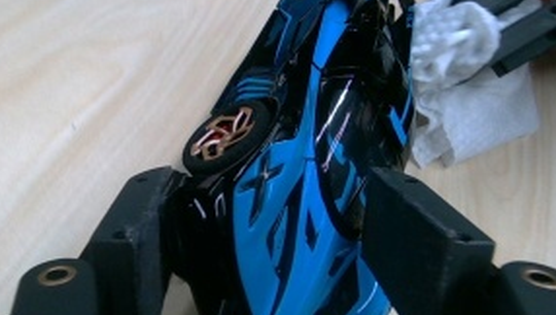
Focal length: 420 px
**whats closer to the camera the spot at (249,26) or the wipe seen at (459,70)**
The wipe seen at (459,70) is closest.

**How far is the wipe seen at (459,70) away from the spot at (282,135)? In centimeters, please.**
Best guess: 8.9 centimeters.

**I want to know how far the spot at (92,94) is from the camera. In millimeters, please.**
The spot at (92,94) sits about 159 millimeters away.

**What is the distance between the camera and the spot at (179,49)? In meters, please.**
Somewhere near 0.188 meters.

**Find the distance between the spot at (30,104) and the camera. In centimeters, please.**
Depth: 14.9 centimeters.

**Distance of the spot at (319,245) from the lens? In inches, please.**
Somewhere near 3.5 inches.

